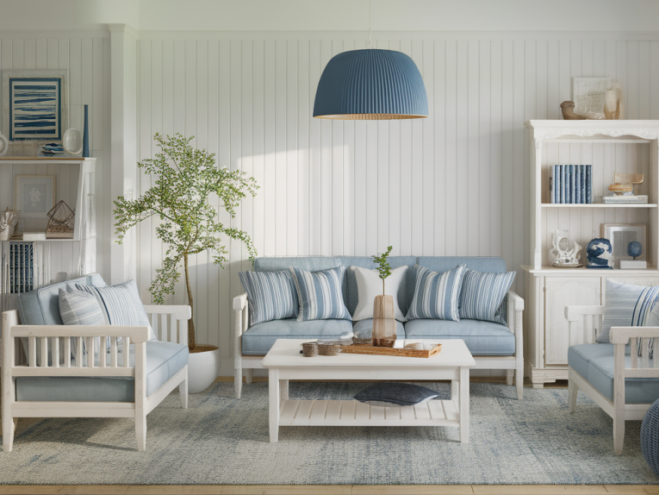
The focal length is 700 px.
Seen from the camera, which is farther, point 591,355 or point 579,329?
point 579,329

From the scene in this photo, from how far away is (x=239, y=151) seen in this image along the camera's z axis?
5.36 meters

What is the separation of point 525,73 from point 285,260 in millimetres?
2278

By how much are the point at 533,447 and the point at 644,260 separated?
2270 mm

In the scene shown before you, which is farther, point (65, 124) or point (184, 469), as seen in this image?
point (65, 124)

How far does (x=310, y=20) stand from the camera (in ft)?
17.3

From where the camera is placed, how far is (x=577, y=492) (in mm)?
2994

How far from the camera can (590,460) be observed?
3.34 m

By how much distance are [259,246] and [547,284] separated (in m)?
2.16

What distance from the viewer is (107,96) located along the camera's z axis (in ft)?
17.2

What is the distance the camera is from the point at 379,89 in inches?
131

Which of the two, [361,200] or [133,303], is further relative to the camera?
[361,200]

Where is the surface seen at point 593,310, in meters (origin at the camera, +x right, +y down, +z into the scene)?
(1.61, 0.39, 4.21)

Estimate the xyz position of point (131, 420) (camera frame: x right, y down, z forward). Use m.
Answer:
(-1.15, 1.00, 4.13)

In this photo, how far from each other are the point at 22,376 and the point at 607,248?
152 inches

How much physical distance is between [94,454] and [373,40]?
11.2ft

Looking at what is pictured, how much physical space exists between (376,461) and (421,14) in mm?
3375

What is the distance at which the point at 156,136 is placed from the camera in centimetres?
517

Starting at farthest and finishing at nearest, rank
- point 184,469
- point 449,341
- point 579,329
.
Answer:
point 579,329 → point 449,341 → point 184,469

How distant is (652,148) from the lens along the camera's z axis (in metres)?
5.06

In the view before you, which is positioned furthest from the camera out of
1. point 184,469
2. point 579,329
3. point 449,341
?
point 579,329

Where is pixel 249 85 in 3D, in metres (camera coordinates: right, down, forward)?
(-0.60, -1.22, 5.34)

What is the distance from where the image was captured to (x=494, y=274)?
4.78m
